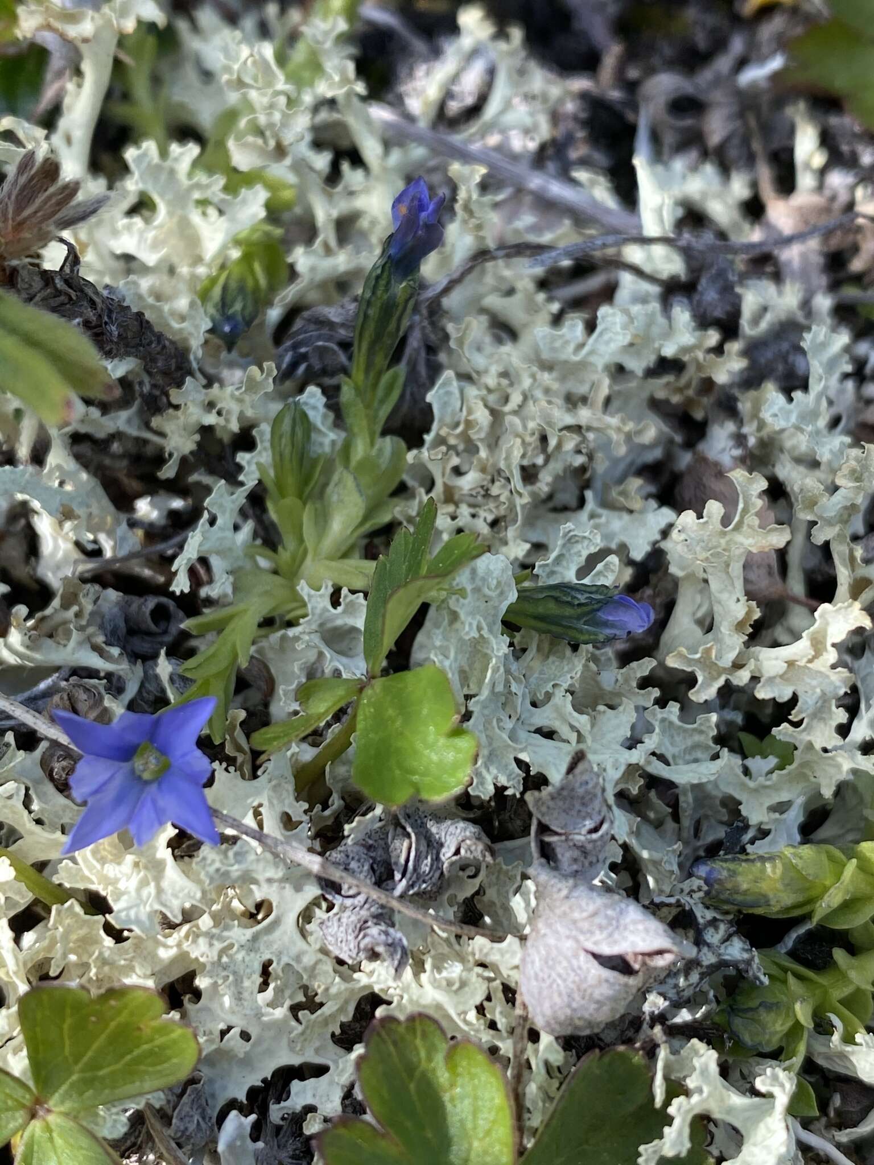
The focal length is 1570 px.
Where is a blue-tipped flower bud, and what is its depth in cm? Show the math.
Pixel: (393, 295)
Opposite edges: (372, 421), (423, 178)
Apparent size = sqrt((423 - 372)^2 + (421 - 178)^2) = 248 px
True size ≈ 2.3 cm
Distance from the camera = focal length * true size / apparent size = 1570 * 2.3 / 248 = 14.6 cm
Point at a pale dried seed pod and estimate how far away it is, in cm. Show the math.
Pixel: (590, 955)
Opposite edges: (531, 1018), (639, 904)
Apparent size = sqrt((639 - 531)^2 + (1018 - 904)^2) = 157 px
True size ≈ 1.2 cm
Distance from the camera = focal length * true size / apparent size = 1570 * 1.2 / 157 = 12.0 cm
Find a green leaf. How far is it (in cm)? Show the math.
Pixel: (100, 1045)
Opposite edges: (23, 1036), (196, 1052)
Apparent size = sqrt((196 - 23)^2 + (1052 - 1036)^2) = 174 px
True size ≈ 1.3 cm
Distance from the camera = focal length * true size / apparent size = 1570 * 1.3 / 174 = 11.7 cm
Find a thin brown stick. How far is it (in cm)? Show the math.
Pixel: (350, 879)
Opposite edges: (212, 816), (501, 941)
Apparent size = sqrt((501 - 212)^2 + (941 - 816)^2) = 315 px
True size ≈ 2.5 cm
Distance from the camera = focal length * true size / apparent size = 1570 * 2.5 / 315 = 12.5 cm
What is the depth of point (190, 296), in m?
0.159
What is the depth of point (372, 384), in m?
0.146
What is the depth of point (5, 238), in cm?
12.8
